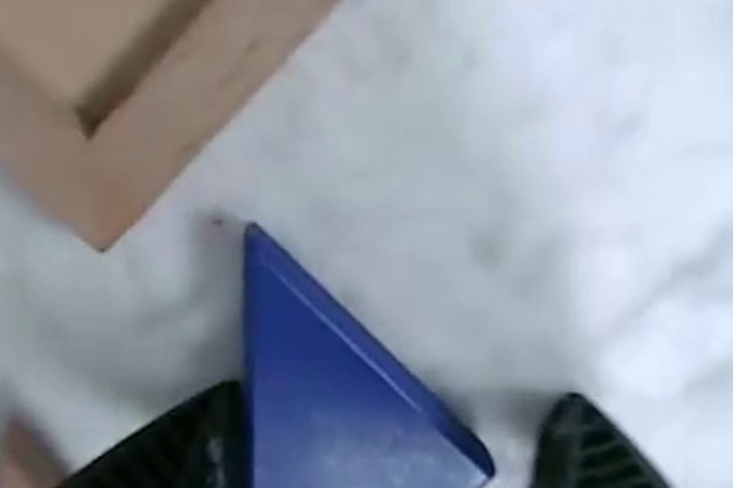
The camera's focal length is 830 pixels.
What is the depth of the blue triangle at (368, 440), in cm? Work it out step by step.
Actual size ≈ 3.1 cm
Edges: (251, 440), (477, 440)
Size in the image = 477 − 251 = 226 px
Depth = focal length × actual size / size in the image = 830 × 3.1 / 226 = 11.4 cm
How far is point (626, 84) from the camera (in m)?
0.10
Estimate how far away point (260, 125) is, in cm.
10.5
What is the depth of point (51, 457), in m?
0.12
